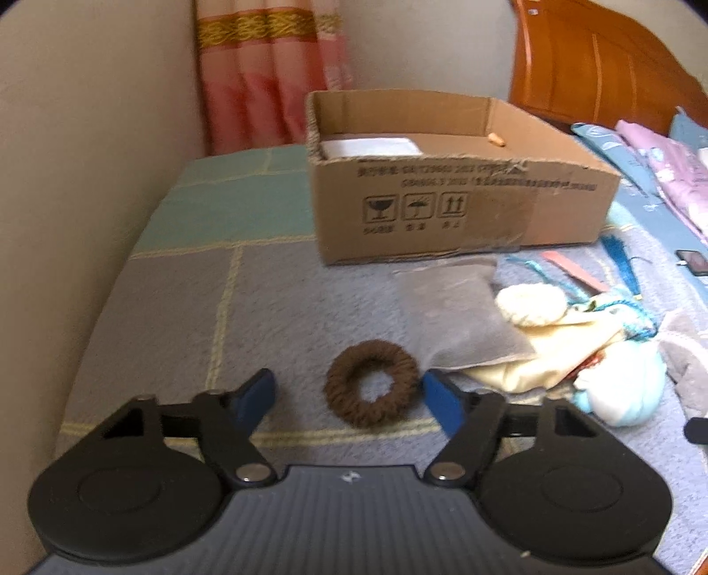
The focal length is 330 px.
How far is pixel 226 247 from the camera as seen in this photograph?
0.797ft

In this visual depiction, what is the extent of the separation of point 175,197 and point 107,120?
0.120m

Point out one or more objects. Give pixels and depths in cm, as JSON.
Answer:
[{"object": "grey checked blanket", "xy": [177, 310], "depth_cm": 19.8}, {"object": "open cardboard box", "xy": [443, 208], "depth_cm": 20.0}, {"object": "grey sachet", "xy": [456, 310], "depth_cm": 16.8}, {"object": "brown scrunchie", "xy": [372, 383], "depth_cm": 16.3}]

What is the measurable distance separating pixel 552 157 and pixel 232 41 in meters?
0.580

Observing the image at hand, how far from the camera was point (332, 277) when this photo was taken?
218mm

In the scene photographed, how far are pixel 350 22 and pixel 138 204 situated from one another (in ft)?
2.956

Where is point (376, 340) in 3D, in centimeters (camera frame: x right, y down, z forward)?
(1.4, 2.2, 16.8)

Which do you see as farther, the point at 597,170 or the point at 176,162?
the point at 176,162

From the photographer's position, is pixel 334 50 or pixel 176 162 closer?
pixel 176 162

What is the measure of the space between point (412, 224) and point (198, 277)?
0.154 metres

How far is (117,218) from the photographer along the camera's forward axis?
25.0 centimetres

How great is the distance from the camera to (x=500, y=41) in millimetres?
805

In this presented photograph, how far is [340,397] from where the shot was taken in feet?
0.470

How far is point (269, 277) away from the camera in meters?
0.218

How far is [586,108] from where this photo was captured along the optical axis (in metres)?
0.818

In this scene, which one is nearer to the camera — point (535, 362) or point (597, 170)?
point (535, 362)

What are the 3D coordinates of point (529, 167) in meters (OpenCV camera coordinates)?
(0.118, -0.086, 0.182)

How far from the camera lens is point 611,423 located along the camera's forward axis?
12.0 centimetres
